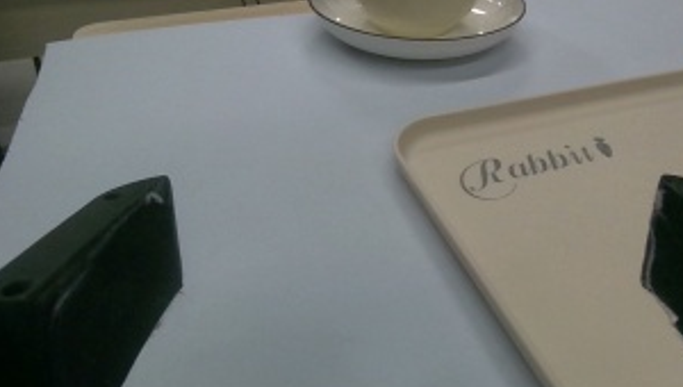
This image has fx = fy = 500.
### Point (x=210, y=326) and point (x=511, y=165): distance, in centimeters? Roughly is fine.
18 cm.

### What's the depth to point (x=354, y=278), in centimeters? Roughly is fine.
22 cm.

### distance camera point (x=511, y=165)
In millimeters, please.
273 mm.

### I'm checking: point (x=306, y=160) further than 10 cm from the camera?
Yes.

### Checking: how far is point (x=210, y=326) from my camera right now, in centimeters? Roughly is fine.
20 cm.

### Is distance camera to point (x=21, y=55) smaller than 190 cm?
Yes.

